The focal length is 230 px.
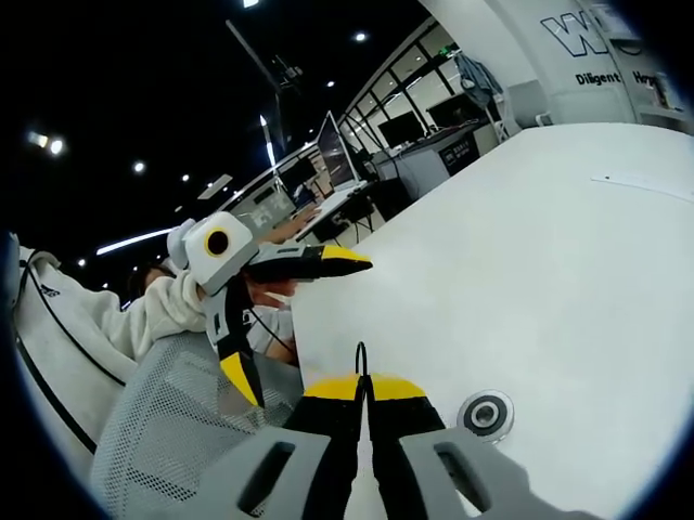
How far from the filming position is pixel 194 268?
180mm

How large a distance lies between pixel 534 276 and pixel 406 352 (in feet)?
0.54

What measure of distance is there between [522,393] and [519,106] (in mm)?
2472

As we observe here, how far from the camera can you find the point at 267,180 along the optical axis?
4.68 m

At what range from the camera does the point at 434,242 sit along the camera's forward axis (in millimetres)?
388

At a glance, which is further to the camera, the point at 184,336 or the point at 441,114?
the point at 441,114

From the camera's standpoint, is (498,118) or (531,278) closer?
(531,278)

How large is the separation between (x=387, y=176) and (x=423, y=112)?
1.71 m

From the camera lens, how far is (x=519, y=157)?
48.0 centimetres

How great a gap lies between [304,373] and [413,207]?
0.49 m

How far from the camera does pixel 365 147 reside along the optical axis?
4.23 meters

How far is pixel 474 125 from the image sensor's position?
1706 mm

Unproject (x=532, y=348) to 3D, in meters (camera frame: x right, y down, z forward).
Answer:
(0.147, 0.069, 0.144)

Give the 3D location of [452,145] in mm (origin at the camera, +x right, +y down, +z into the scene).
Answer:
(854, -1103, 1762)

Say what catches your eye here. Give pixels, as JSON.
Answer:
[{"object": "thin ring", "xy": [360, 359]}]

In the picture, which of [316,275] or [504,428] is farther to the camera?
[316,275]

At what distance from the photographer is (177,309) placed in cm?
22.0

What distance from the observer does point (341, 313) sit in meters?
0.37
